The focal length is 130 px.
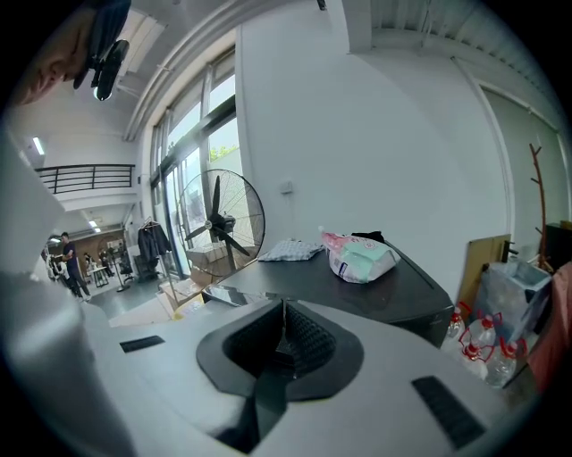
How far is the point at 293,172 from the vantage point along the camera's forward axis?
3.112 ft

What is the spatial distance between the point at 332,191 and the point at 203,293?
88.7 cm

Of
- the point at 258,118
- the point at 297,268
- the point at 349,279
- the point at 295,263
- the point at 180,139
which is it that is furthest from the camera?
the point at 180,139

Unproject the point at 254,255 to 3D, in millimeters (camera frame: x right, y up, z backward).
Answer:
(-209, -168, -866)

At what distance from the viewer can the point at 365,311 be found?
188 millimetres

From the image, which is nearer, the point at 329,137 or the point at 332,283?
the point at 332,283

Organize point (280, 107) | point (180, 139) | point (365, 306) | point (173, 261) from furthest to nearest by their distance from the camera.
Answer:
point (173, 261), point (180, 139), point (280, 107), point (365, 306)

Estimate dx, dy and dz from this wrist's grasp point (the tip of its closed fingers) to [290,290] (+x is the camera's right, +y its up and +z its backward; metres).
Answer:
(0.017, -0.093, -0.204)

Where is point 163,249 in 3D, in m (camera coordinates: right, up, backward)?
(-2.610, -0.407, -2.263)

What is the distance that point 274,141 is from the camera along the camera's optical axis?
0.960 meters

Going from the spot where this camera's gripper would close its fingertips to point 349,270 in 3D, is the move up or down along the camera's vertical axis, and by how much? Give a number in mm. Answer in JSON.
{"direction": "down", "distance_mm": 36}

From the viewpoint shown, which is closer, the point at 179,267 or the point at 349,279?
the point at 349,279

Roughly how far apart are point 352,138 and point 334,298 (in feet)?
3.186

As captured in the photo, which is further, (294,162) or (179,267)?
(179,267)

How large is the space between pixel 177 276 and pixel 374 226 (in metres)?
3.641

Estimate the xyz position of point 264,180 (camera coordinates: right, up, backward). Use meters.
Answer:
(-0.179, 0.405, -1.052)

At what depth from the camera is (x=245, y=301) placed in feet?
0.949

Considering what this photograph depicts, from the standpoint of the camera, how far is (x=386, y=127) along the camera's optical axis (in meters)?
0.643

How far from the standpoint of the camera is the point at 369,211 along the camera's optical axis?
0.787 m

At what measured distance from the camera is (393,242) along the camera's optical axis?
746mm

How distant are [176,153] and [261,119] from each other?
219.1 centimetres

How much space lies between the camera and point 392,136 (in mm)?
640

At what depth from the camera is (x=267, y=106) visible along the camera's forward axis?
0.928m

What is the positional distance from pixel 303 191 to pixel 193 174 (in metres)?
2.057

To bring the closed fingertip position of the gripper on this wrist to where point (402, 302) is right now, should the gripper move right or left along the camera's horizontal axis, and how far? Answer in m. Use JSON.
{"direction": "right", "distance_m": 0.211}

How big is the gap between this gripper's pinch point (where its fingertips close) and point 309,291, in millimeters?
213

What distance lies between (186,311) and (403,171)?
5.300 feet
